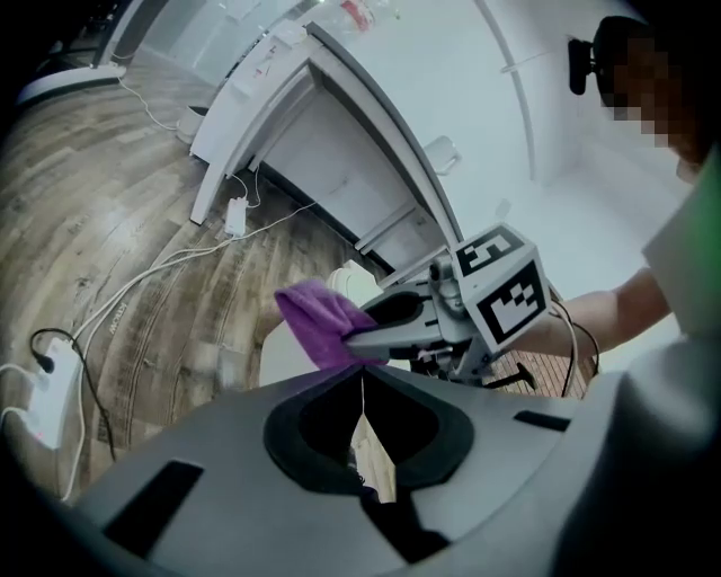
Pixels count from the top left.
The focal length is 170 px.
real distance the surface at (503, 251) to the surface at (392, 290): 12.9cm
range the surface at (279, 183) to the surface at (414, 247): 143.4cm
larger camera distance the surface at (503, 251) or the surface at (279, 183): The surface at (279, 183)
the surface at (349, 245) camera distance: 161.0cm
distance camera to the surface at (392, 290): 21.0cm
